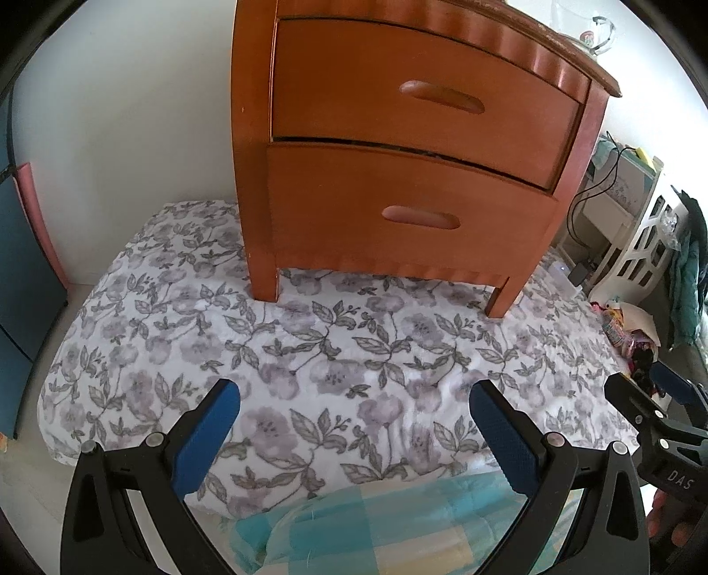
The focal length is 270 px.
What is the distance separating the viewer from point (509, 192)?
0.279 meters

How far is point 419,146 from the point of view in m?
0.271

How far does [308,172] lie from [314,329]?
9.19 inches

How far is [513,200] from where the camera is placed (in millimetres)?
287

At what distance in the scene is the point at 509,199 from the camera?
28.7cm

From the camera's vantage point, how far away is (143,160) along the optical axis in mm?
595

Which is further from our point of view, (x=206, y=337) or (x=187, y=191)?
(x=187, y=191)

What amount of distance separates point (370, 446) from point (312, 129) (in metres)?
0.384

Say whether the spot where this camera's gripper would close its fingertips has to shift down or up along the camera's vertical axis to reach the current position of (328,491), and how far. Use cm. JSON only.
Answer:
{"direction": "down", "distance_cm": 18.5}

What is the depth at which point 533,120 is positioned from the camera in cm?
22.1

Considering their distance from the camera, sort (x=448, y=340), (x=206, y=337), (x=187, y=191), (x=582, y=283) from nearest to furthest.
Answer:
(x=206, y=337)
(x=448, y=340)
(x=582, y=283)
(x=187, y=191)

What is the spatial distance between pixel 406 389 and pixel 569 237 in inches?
32.98

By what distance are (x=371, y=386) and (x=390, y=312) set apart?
0.143m

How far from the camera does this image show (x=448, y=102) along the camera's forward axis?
0.228 m

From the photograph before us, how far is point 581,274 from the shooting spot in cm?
53.2

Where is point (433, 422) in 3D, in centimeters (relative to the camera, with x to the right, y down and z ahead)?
(10.9, 16.2, 33.3)

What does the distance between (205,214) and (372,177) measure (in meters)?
0.526

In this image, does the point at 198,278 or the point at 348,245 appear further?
the point at 198,278

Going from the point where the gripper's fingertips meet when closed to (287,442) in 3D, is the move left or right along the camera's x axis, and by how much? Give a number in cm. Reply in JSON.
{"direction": "left", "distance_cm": 8.0}

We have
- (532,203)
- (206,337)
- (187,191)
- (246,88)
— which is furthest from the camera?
(187,191)

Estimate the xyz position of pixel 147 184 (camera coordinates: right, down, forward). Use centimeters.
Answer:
(-70.5, -40.9, 66.2)

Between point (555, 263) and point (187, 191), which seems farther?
point (187, 191)

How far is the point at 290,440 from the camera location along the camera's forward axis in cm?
29.7

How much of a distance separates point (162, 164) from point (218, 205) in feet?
0.994

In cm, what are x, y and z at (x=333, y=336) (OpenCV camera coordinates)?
(-3.0, 5.0, 41.1)

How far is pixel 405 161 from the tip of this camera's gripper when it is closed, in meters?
0.239

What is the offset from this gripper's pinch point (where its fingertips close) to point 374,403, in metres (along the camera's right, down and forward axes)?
(0.029, 0.099, 0.215)
